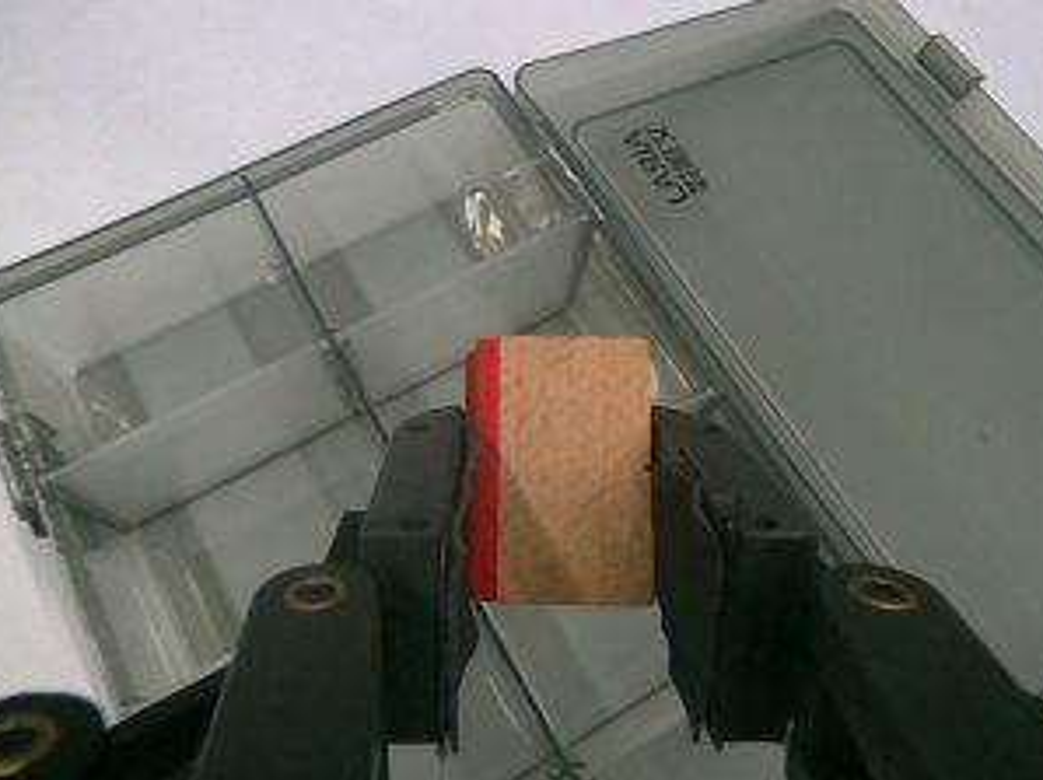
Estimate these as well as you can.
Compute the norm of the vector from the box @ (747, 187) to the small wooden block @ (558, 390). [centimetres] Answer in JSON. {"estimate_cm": 15.7}
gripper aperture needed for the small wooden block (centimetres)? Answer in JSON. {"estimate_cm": 1.9}
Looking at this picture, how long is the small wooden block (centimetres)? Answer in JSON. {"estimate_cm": 3.0}
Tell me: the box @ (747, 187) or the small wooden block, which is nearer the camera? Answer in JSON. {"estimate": "small wooden block"}
